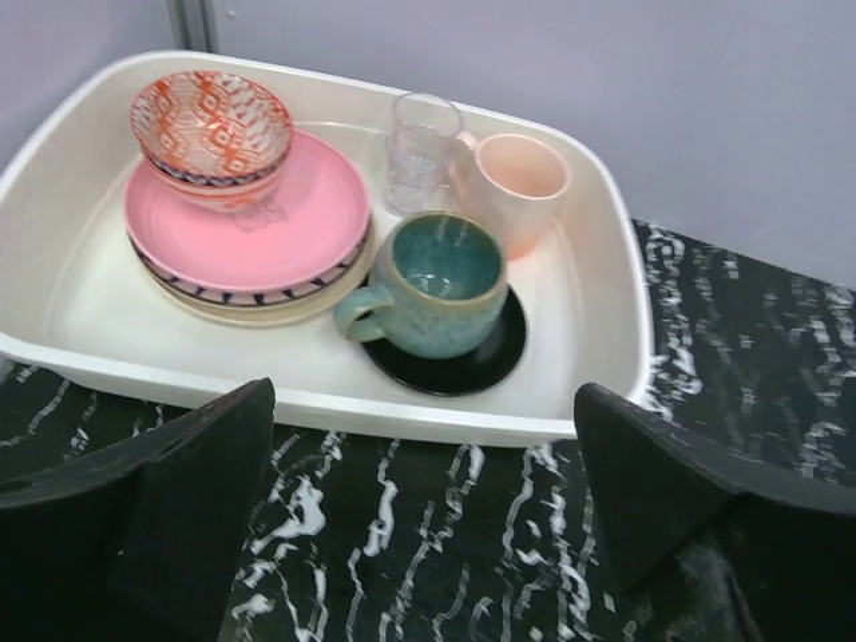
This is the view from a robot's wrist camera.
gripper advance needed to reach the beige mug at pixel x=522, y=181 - 34.9 centimeters.
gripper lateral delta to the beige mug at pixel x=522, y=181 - 8.8 centimeters right.
